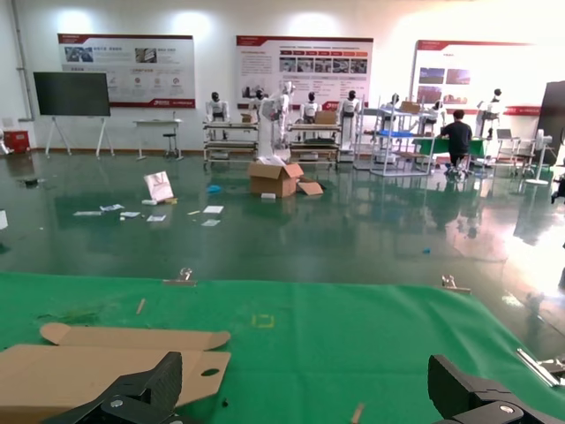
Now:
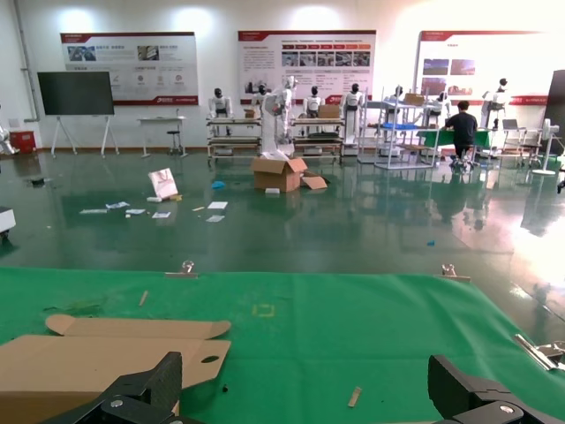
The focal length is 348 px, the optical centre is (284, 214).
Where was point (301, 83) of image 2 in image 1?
[298, 89]
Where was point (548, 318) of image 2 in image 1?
[542, 327]
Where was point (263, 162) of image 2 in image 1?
[259, 166]
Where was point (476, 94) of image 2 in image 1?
[471, 103]
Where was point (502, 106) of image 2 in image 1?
[497, 116]
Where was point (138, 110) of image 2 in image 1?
[134, 112]
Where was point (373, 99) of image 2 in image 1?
[370, 106]
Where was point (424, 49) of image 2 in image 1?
[420, 57]
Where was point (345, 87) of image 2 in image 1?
[342, 94]
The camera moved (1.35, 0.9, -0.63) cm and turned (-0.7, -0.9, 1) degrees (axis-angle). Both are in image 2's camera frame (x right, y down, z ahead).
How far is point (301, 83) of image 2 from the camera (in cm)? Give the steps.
Same point in image 1: (298, 89)
Lens distortion: small
Without the rotation = (298, 89) rotated by (0.7, 0.9, -1) degrees = (301, 84)
Disparity in y = 84 - 83 = 1 px, too small to triangulate
Depth ≈ 619.5 cm
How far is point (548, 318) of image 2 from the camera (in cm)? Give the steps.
Same point in image 1: (542, 327)
Lens distortion: small
Without the rotation = (542, 327) rotated by (0.7, 0.9, -1) degrees = (551, 319)
Disparity in x = 551 - 548 = 3 px, too small to triangulate
Depth ≈ 199.9 cm
